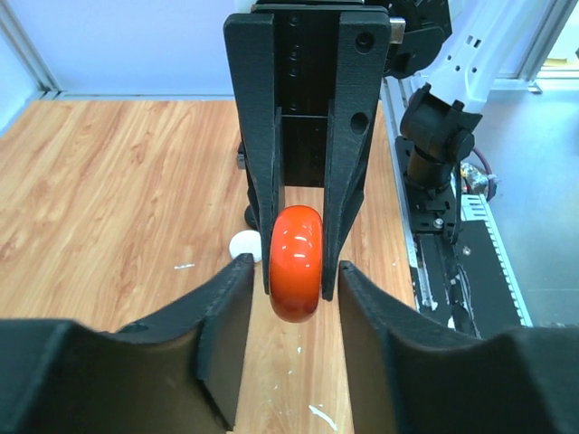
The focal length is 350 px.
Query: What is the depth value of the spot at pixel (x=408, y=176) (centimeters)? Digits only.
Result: 52.9
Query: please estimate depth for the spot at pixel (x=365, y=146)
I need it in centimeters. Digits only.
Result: 16.6
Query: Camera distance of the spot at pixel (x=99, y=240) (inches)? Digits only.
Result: 19.5
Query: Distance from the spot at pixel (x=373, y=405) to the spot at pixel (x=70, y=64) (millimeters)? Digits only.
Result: 928
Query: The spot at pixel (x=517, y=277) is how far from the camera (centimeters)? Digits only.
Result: 44.3
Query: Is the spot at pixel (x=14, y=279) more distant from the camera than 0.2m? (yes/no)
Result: yes
